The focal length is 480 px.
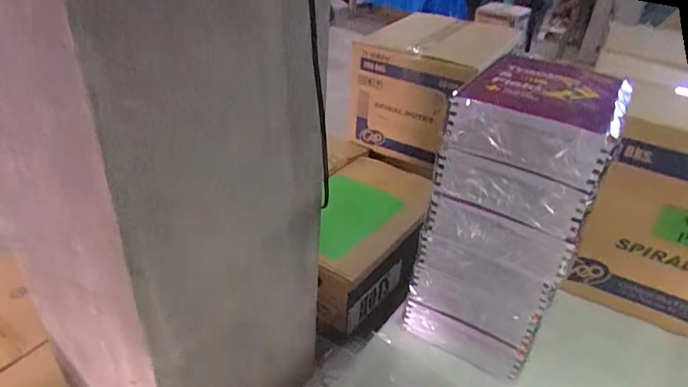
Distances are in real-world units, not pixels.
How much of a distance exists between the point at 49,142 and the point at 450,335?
49.6 cm

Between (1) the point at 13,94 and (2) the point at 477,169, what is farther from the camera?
(2) the point at 477,169

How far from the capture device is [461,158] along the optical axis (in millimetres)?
524

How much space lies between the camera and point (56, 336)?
611 millimetres

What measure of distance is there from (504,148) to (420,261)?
0.583 feet

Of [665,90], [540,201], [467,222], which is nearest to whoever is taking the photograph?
[540,201]

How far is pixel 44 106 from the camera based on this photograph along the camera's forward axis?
345mm

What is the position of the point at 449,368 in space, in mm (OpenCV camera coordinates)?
(135, 226, 621)

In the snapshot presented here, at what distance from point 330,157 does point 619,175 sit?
74.8cm

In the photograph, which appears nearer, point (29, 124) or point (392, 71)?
point (29, 124)

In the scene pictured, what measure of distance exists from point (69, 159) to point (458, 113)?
358 millimetres

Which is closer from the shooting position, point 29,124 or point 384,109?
point 29,124

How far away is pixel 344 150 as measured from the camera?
1256mm

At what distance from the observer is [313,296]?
654 mm

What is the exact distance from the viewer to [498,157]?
50.5 cm

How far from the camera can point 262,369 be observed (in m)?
0.632

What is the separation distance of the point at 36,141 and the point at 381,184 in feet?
3.156

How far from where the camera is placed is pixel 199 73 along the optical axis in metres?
0.324

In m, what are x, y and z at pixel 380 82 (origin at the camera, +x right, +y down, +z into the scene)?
(0.091, -0.277, 1.206)

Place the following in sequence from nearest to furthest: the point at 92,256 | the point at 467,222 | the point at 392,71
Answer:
the point at 92,256 → the point at 467,222 → the point at 392,71

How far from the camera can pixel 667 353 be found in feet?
2.110

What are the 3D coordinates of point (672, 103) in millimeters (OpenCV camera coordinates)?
(589, -162, 867)

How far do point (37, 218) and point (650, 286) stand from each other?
2.443ft
